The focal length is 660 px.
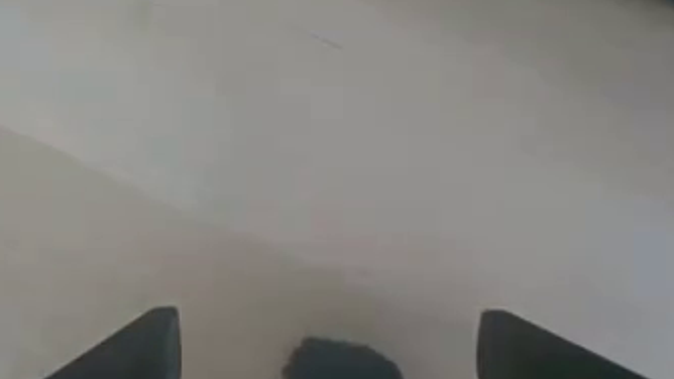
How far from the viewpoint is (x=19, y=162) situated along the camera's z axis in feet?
0.574

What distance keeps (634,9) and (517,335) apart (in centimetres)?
13.0

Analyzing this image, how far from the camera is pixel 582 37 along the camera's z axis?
0.617ft

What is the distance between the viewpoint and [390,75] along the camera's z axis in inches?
7.24

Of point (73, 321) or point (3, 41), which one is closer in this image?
point (73, 321)

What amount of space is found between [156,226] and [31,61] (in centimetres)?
6.1

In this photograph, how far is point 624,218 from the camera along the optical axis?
175 mm

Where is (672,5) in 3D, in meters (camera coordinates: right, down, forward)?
(0.091, -0.050, 0.191)

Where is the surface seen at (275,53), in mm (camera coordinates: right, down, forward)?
(-17, -37, 185)

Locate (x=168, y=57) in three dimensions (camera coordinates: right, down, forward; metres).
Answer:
(-0.047, -0.037, 0.184)

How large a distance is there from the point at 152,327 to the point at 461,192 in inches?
4.09

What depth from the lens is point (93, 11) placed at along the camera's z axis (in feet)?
0.614

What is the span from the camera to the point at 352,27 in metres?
0.187

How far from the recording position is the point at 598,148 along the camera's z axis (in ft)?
0.590

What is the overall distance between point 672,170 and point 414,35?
7.6 centimetres

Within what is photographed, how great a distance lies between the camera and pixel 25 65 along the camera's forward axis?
18.2 centimetres

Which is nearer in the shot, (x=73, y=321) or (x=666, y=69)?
(x=73, y=321)

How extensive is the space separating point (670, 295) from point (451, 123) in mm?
70

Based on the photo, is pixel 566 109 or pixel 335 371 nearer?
pixel 335 371

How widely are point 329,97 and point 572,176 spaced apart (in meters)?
0.067

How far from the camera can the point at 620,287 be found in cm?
17.0
